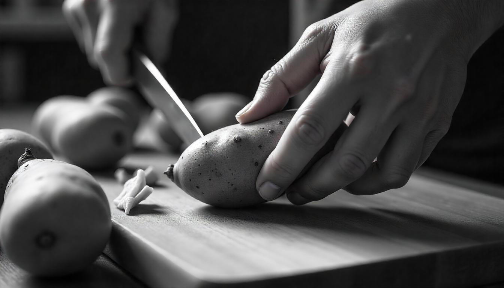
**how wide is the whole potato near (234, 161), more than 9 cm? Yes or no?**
No.

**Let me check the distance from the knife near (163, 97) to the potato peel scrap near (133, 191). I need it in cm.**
14.4 cm.

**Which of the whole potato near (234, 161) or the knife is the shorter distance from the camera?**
The whole potato.

